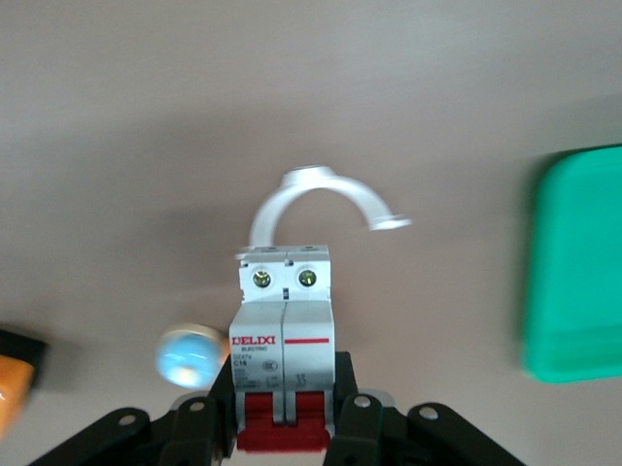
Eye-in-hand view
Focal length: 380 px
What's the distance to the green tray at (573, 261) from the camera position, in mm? Approx. 397 mm
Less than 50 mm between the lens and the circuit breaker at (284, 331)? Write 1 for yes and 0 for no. 0
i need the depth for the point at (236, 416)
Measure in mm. Approx. 132 mm
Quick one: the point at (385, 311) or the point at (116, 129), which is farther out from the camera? The point at (385, 311)
